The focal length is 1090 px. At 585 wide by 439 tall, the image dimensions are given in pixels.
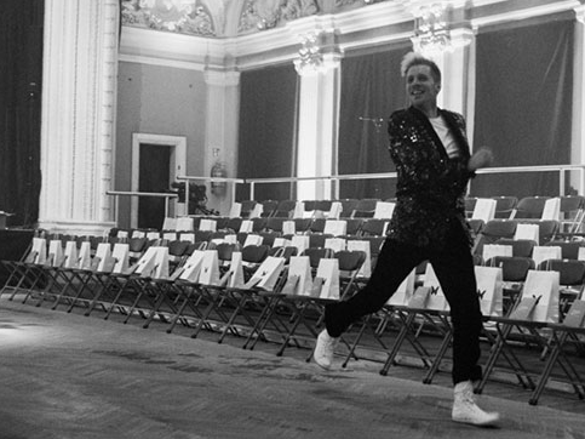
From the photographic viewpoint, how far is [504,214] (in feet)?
37.8

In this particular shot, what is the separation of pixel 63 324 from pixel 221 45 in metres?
12.9

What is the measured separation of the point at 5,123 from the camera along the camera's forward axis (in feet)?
52.5

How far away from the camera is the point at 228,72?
21854 mm

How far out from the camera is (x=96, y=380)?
20.0ft

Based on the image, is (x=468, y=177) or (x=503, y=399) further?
(x=503, y=399)

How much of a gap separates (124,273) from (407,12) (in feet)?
28.2

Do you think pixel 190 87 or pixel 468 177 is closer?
pixel 468 177

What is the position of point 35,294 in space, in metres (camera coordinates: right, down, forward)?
(-3.12, 0.91, 13.28)

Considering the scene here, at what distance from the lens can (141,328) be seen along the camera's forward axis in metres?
9.57

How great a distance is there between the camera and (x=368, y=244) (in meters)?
8.88

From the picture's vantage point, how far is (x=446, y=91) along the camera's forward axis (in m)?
16.2

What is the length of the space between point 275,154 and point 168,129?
7.79 ft

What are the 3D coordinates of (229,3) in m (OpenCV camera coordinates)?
(-1.25, -4.31, 21.60)

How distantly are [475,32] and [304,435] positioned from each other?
1227 cm

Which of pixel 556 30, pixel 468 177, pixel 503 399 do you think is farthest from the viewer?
pixel 556 30

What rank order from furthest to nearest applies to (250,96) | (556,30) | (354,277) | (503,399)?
(250,96)
(556,30)
(354,277)
(503,399)

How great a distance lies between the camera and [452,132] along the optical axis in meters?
4.73

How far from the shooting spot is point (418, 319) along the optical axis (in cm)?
869

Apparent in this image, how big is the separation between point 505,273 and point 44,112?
33.3 feet

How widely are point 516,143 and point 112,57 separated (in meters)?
5.93

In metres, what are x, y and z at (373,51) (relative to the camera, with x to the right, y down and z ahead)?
(1.35, -2.80, 18.05)

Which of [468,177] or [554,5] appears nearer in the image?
[468,177]
